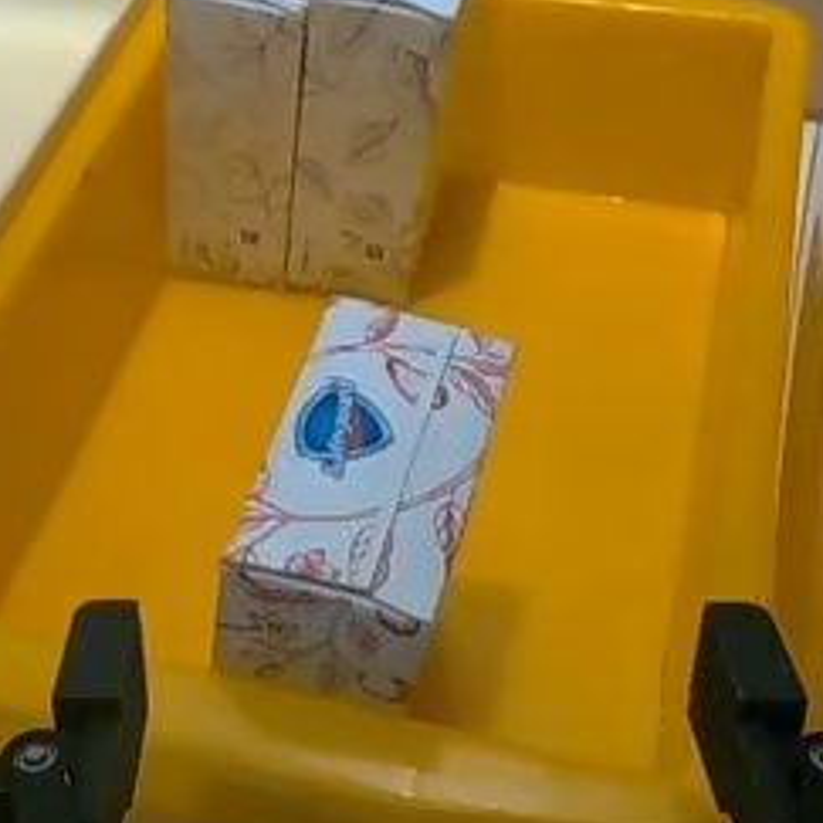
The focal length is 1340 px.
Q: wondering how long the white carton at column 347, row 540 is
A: Roughly 6.7 centimetres at its longest.
